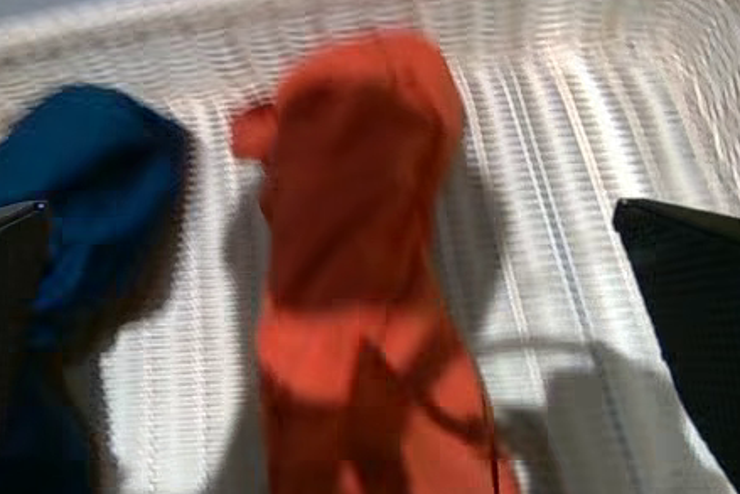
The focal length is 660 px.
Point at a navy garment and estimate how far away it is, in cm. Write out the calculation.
Pixel: (93, 154)
Edge pixels: (4, 140), (137, 274)
Apparent size = sqrt((137 - 4)^2 + (274 - 140)^2) = 189 px
Actual size ≈ 9.3 cm
Distance = focal length * actual size / apparent size = 660 * 9.3 / 189 = 32.5 cm
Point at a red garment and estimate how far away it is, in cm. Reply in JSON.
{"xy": [388, 471], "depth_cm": 24.9}
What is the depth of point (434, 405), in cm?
25.7
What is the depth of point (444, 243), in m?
0.32
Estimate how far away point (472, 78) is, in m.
0.35
